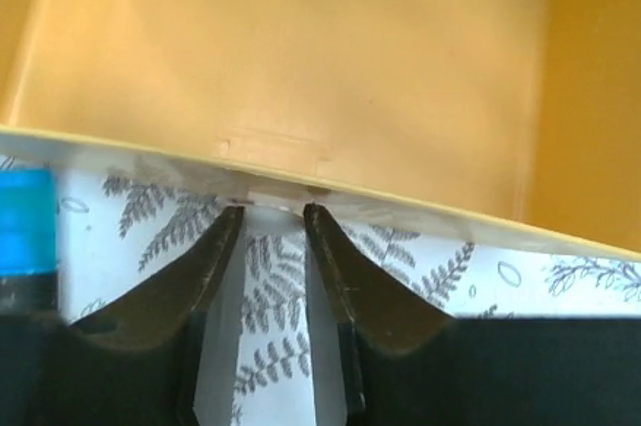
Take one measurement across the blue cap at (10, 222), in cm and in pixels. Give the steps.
Real size ~ 3.2 cm
Opposite edges: (10, 171), (10, 275)
Size in pixels = 275 - 171 = 104 px
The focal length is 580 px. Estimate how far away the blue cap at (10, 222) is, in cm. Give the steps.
Distance from the camera = focal length * real size / size in pixels = 580 * 3.2 / 104 = 17.8 cm
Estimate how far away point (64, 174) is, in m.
0.192
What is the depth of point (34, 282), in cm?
17.2
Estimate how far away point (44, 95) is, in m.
0.190
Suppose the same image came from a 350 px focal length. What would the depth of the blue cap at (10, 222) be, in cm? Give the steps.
Distance from the camera = focal length * real size / size in pixels = 350 * 3.2 / 104 = 10.8 cm
